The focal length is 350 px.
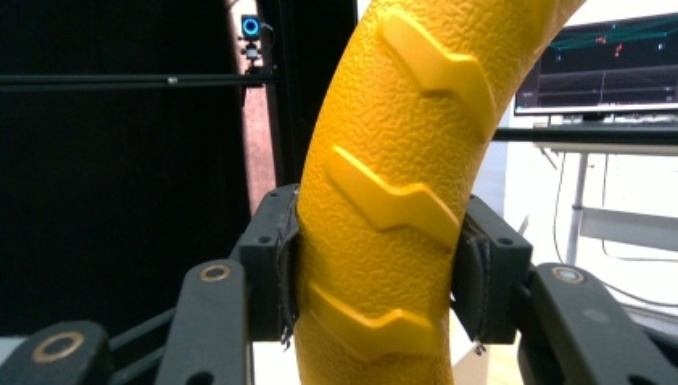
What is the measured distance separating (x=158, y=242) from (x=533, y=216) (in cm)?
200.8

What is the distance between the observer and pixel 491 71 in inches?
2.61

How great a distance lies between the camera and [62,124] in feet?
3.204

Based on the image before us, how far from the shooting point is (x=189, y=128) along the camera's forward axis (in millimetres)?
1294

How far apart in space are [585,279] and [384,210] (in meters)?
0.041

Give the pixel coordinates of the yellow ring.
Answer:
[393,200]

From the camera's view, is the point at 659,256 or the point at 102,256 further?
the point at 659,256

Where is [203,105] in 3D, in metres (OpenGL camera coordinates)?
(-0.515, 0.332, -1.334)

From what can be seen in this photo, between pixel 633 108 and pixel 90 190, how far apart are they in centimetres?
191.9

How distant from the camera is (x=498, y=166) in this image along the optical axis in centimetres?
161.5

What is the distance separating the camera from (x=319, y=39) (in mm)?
1416

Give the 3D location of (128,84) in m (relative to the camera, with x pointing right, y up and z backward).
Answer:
(-0.620, 0.318, -1.024)

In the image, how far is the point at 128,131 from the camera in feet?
3.661

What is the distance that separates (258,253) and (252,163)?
60.73 inches

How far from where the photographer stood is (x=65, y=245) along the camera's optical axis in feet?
3.404

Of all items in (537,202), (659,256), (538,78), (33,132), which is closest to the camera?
(33,132)

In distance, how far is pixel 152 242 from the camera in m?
1.233

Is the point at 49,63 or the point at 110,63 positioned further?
the point at 110,63
